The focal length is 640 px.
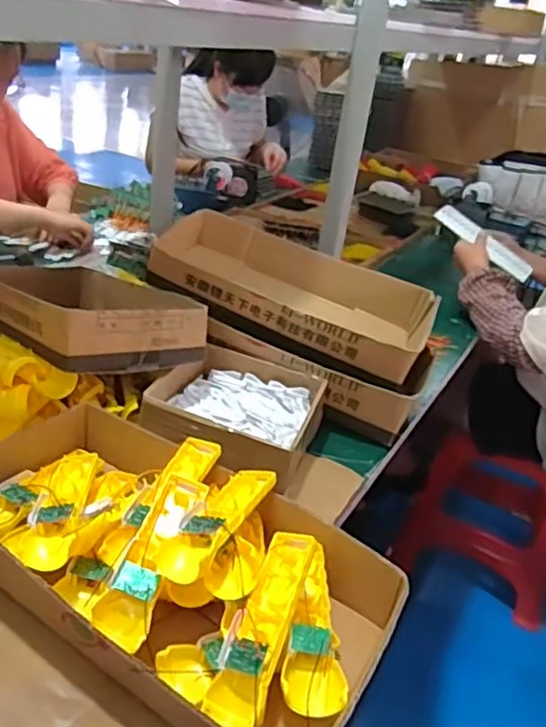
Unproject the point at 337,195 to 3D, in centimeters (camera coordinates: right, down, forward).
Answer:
(11.9, -32.9, 126.3)

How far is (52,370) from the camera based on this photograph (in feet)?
2.534

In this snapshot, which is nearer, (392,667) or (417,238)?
(392,667)

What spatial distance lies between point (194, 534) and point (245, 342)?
0.423 meters

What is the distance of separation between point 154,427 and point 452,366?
65.6 centimetres

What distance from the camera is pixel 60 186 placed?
159.3cm

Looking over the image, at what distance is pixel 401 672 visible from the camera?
4.809ft

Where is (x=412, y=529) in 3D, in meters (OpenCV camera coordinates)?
(0.338, 0.410, 1.628)

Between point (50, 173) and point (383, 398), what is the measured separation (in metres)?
1.193

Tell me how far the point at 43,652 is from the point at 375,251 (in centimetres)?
135.0

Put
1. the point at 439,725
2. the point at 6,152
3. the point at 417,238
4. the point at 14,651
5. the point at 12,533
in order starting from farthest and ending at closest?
the point at 417,238, the point at 6,152, the point at 439,725, the point at 12,533, the point at 14,651

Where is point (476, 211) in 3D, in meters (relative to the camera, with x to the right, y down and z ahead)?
(0.565, -0.431, 1.874)

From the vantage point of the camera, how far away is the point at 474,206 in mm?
1875

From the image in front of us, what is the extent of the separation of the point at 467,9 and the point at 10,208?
1.330 metres

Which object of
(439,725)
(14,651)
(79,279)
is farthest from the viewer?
(439,725)

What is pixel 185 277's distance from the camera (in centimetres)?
92.7

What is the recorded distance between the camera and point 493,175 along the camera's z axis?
219.9 cm

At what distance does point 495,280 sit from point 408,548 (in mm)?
700

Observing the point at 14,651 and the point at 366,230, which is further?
the point at 366,230

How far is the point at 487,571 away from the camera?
5.285 feet

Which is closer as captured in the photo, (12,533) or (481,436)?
(12,533)

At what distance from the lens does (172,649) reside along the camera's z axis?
0.535 metres

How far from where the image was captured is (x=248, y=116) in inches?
84.43
